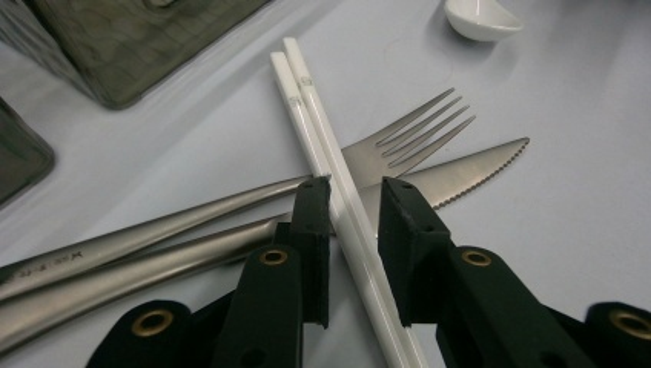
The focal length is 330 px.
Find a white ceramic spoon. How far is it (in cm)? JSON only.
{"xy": [478, 26], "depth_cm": 17.6}
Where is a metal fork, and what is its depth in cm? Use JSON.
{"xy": [378, 157], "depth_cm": 14.8}
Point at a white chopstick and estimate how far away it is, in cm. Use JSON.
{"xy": [398, 342], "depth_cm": 11.1}
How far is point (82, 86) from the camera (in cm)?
14.3
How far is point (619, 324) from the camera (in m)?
0.06
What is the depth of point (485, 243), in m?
0.13
